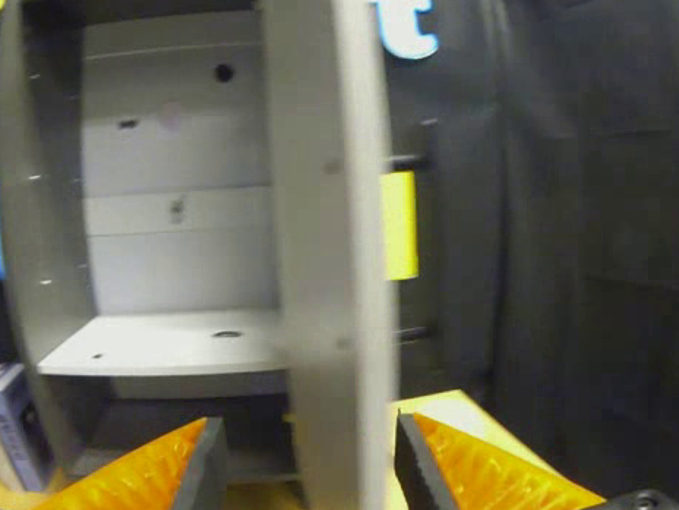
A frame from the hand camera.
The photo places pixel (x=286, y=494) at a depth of 696 mm.
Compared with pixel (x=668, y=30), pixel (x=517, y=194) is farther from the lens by 479 mm.
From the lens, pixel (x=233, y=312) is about 748 mm away.
